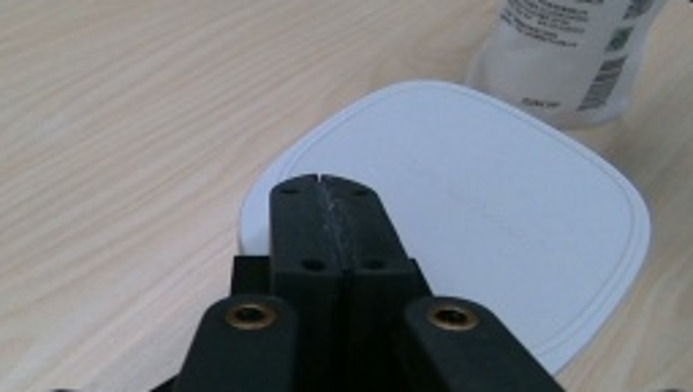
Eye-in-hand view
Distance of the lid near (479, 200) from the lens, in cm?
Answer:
Roughly 12.6 centimetres from the viewpoint.
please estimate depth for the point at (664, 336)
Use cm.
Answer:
Maybe 26.2 centimetres.
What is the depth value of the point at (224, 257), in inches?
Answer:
Maybe 10.0 inches.
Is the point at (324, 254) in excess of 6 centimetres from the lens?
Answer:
Yep
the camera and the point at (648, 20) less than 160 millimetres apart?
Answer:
Nope
